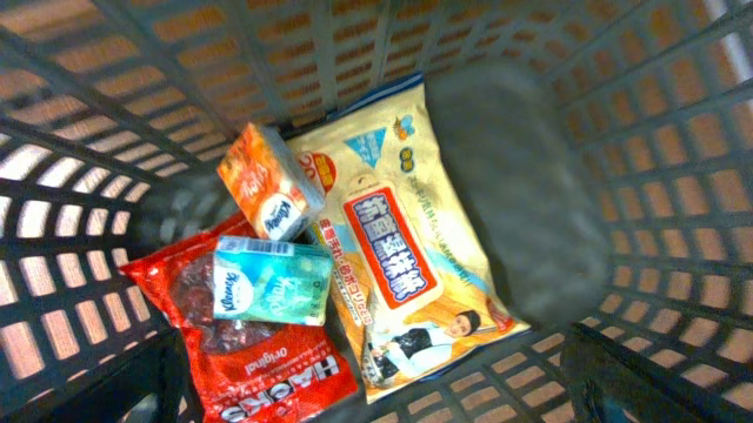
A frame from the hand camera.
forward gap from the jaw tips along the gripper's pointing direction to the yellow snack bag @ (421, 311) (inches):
5.7
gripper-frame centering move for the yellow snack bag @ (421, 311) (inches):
right by 1.3, down by 4.5
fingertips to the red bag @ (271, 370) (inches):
8.3
